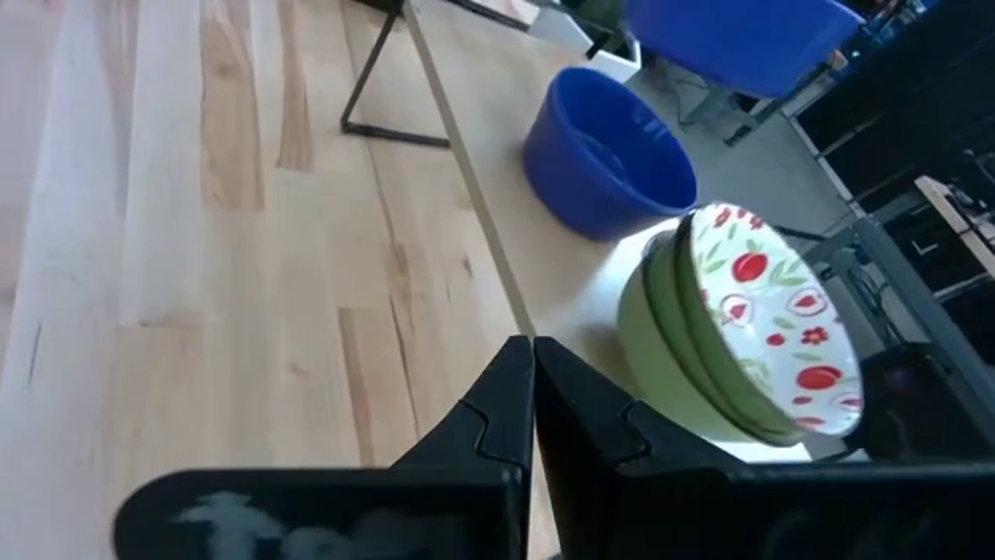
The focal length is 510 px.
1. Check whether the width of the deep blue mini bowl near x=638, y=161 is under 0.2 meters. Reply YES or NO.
YES.
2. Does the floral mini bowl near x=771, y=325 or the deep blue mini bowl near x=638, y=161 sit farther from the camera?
deep blue mini bowl
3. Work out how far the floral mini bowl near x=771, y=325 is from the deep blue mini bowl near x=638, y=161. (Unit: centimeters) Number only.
14.9
